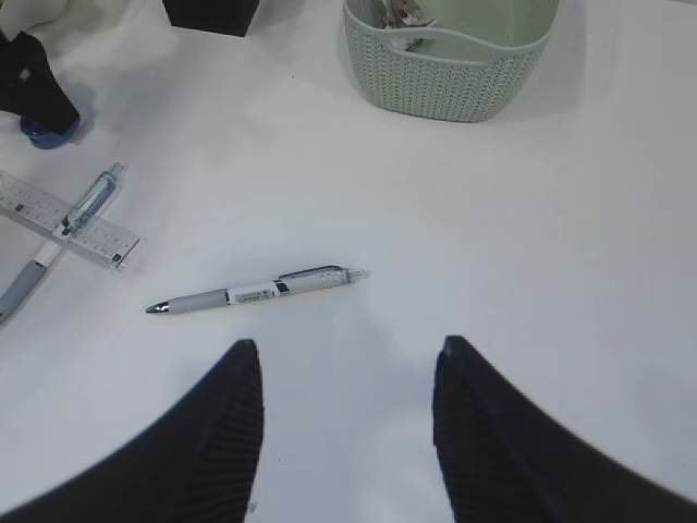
How much space is there between your fingertips and the grey pen at column 328, row 277?
Answer:
24.7 centimeters
What lateral correction lines the TCP up with the ruler at column 105, row 244?
Answer:
16.9 centimeters left
how far ahead of the gripper tips is the ruler at column 105, row 244 along its axis
Answer:
25.8 centimeters
